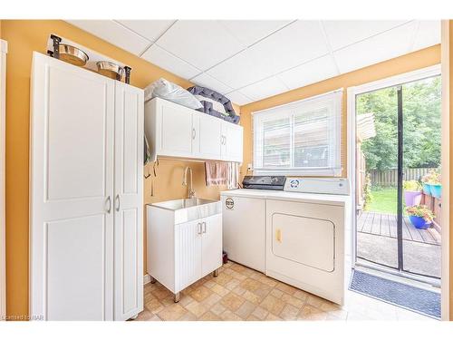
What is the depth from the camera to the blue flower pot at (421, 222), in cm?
206.4
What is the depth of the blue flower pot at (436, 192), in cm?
188.8
